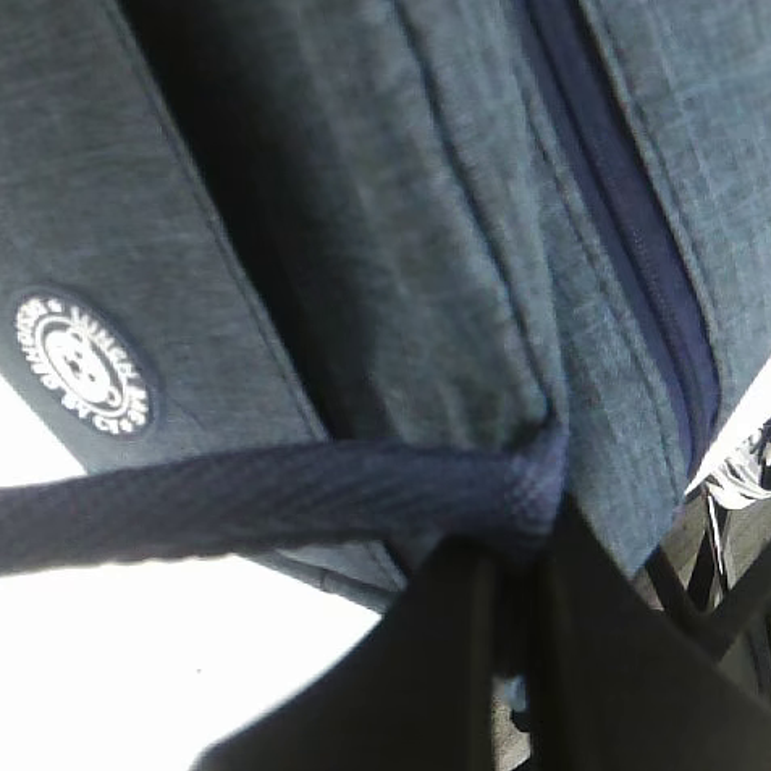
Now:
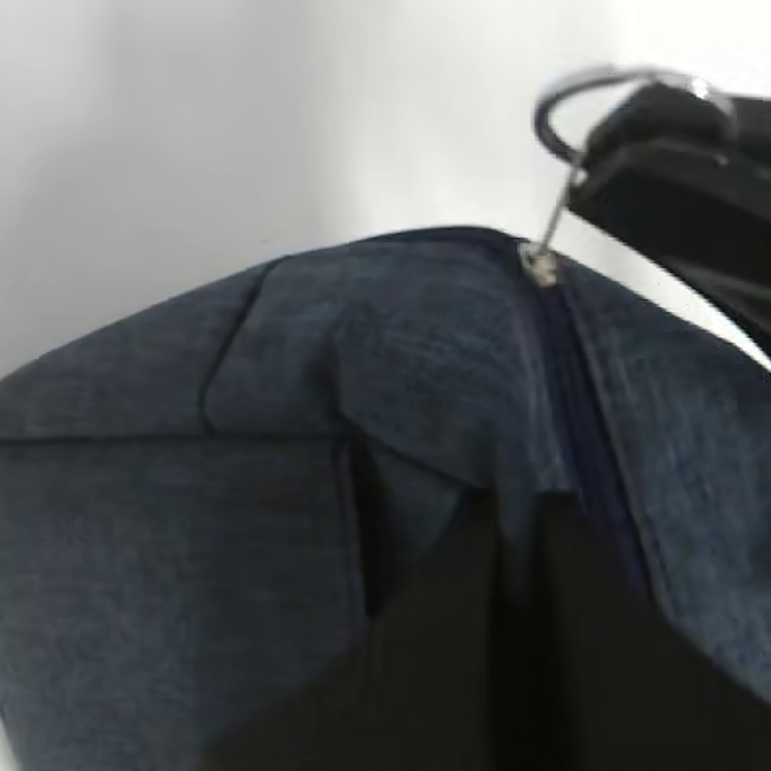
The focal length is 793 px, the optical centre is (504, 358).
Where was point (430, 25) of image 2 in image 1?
out of view
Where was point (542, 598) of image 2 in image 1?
on the gripper
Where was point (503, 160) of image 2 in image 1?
out of view
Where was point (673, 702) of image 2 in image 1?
on the gripper
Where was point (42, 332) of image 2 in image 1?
out of view
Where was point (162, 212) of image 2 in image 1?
out of view
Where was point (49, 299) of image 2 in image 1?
out of view
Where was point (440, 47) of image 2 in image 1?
out of view
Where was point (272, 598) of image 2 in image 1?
out of view
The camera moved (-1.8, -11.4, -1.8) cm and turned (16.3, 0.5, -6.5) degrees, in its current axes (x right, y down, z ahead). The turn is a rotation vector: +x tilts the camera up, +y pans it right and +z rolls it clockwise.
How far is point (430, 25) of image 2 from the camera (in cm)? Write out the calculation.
Same point in image 1: out of view, so can't triangulate
Estimated depth: about 34.0 cm
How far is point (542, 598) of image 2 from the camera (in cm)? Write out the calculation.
Same point in image 1: it moves with the camera, so can't triangulate
Estimated depth: about 9.7 cm
